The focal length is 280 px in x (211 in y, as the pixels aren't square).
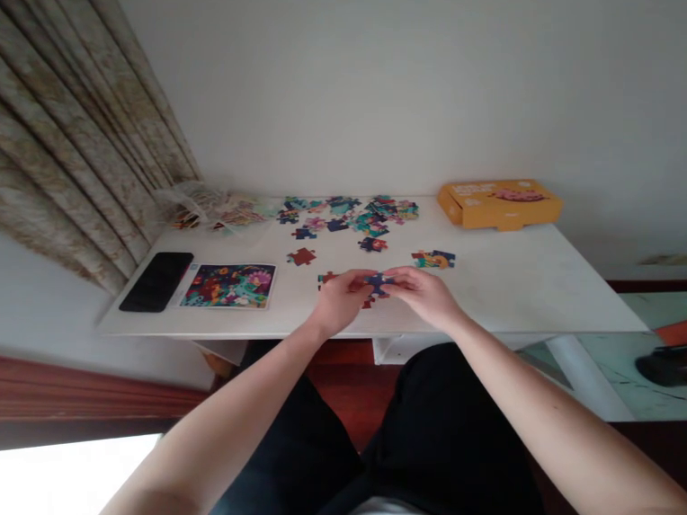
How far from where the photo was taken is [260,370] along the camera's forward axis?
0.323 metres

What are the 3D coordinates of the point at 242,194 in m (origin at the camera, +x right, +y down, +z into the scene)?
(-0.252, -0.208, 0.670)

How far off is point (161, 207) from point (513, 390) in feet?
2.449

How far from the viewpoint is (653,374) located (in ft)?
2.214

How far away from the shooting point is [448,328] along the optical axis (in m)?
0.384

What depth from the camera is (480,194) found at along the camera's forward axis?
0.645 metres

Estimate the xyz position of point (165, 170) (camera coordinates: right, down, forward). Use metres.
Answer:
(-0.390, -0.252, 0.576)

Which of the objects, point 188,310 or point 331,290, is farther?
point 188,310

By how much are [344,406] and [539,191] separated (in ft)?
3.394

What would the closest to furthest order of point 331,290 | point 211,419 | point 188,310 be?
1. point 211,419
2. point 331,290
3. point 188,310

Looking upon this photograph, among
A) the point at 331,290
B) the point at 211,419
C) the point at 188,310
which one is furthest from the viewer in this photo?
the point at 188,310

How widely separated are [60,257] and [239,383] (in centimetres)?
37.3

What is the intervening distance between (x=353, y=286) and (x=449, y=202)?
0.384 metres

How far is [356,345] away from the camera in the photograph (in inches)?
46.55

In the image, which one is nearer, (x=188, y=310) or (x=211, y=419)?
(x=211, y=419)

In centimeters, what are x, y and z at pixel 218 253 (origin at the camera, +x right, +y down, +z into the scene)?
(-26.7, -1.4, 58.4)

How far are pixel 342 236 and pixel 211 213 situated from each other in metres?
0.299

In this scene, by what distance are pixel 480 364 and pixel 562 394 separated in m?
0.078

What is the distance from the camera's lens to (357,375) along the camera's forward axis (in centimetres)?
107.5

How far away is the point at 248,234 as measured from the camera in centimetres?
62.1

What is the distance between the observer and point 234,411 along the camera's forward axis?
0.297 meters

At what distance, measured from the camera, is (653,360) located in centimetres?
66.0
